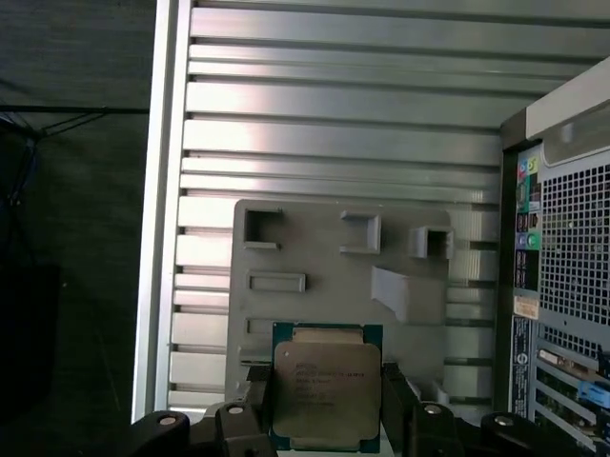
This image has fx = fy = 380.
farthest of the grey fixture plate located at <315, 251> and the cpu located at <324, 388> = The grey fixture plate.
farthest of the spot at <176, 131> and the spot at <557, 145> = The spot at <176, 131>.
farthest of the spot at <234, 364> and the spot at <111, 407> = The spot at <111, 407>.
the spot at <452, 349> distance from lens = 0.385 m.
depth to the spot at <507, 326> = 0.368 m.
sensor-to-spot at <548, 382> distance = 0.337 m.
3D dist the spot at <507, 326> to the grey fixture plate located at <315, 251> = 0.202 m.
